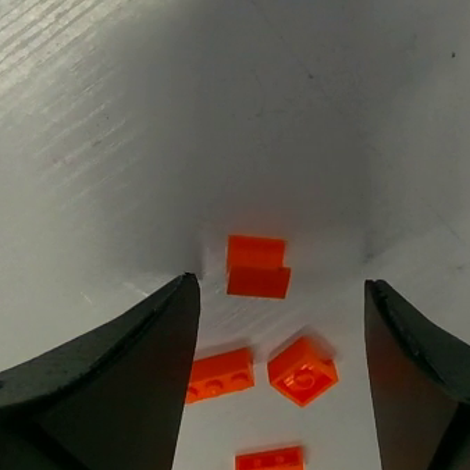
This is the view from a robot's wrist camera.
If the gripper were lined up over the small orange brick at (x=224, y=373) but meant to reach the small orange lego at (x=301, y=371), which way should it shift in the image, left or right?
right
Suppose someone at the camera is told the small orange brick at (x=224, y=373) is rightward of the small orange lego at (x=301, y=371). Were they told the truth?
no
